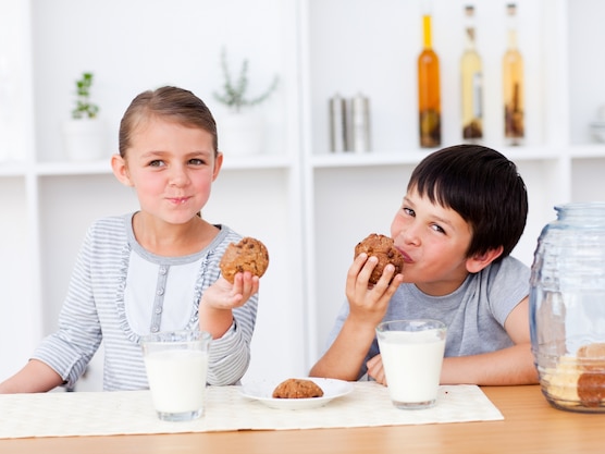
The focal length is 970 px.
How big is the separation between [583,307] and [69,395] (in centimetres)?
70

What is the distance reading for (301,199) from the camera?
275cm

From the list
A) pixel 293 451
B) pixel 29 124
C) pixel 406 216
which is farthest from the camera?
pixel 29 124

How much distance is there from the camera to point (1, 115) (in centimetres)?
281

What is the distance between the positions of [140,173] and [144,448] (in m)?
0.64

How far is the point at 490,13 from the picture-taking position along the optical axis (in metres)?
2.97

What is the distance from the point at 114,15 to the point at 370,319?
175 centimetres

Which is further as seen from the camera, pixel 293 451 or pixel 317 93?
pixel 317 93

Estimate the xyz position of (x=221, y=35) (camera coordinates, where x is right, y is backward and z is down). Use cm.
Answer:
(-24, -291, -57)

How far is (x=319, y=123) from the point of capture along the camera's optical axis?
2926 millimetres

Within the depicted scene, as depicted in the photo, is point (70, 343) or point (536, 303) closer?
point (536, 303)

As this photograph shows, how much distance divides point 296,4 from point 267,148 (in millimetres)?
447

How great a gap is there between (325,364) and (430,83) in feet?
4.97

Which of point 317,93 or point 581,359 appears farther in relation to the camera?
point 317,93

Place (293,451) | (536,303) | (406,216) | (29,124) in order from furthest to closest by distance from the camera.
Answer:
(29,124), (406,216), (536,303), (293,451)

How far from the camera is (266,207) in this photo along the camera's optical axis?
117 inches

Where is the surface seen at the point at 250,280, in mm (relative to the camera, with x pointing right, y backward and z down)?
(-68, -1272, 70)

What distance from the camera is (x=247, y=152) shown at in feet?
9.13

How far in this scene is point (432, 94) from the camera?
9.35ft

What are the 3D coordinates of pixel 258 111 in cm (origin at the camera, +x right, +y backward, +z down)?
(-13, -292, -35)

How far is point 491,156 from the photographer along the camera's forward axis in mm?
1609

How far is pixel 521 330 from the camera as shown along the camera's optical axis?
153 centimetres

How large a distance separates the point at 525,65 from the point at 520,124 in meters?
0.21
